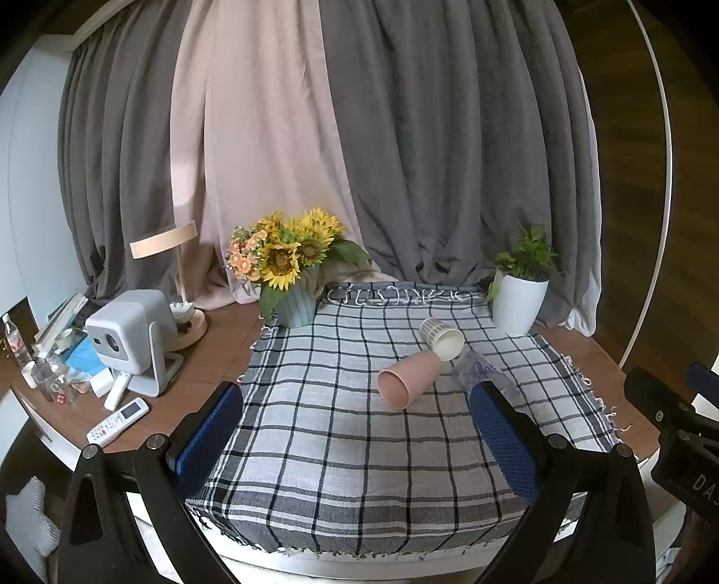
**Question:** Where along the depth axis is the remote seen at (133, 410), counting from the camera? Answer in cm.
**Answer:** approx. 36.9 centimeters

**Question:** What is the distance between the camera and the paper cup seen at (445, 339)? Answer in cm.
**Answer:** approx. 51.9 centimeters

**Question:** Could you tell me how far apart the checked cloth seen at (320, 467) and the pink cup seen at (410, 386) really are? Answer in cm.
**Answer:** approx. 18.0 centimeters

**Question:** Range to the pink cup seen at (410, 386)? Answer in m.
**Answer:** approx. 0.402 meters

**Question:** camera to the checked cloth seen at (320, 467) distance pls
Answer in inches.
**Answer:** approx. 13.1 inches

